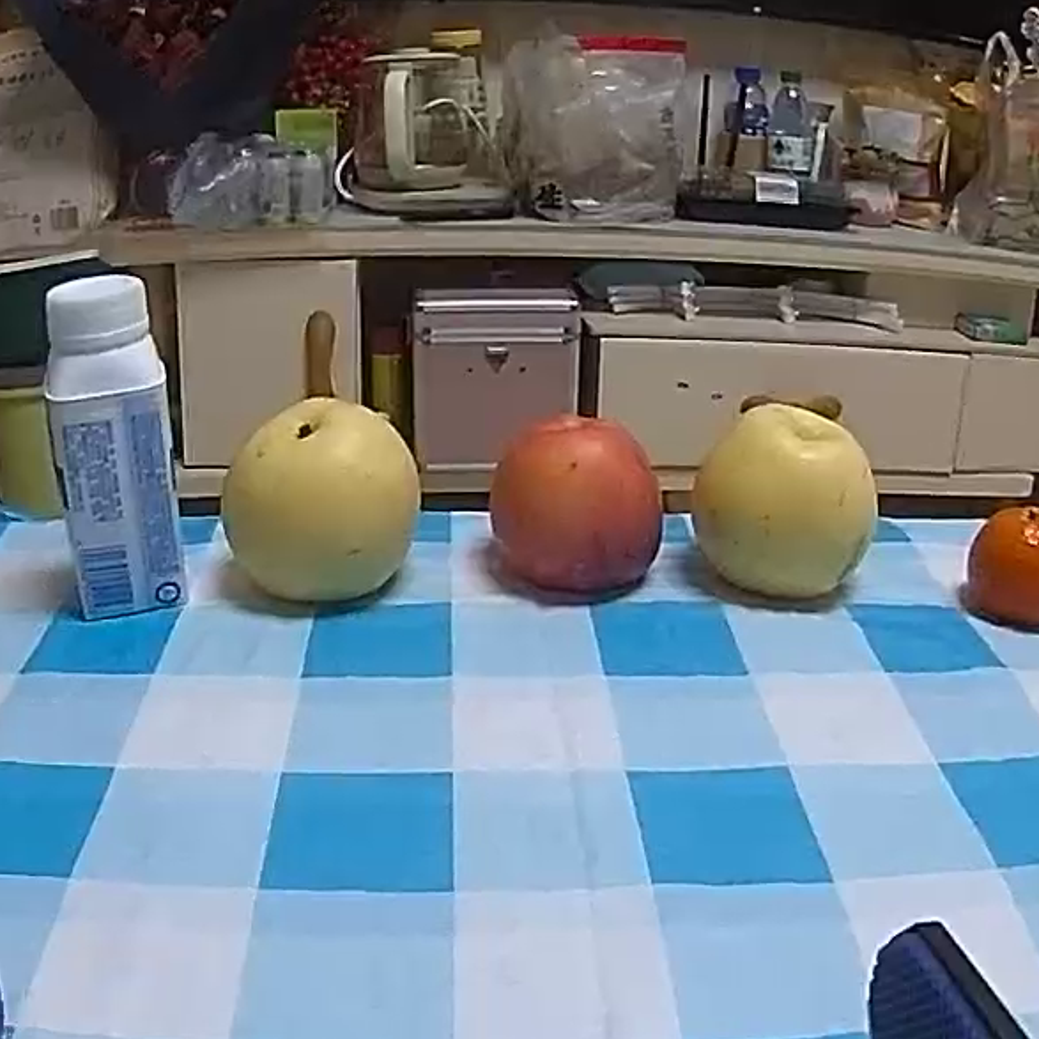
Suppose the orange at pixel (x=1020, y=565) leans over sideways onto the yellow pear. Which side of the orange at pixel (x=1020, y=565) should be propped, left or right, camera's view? Left.
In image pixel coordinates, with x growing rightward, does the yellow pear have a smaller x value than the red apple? Yes.
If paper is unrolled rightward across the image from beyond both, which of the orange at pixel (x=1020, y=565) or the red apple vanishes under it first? The red apple.
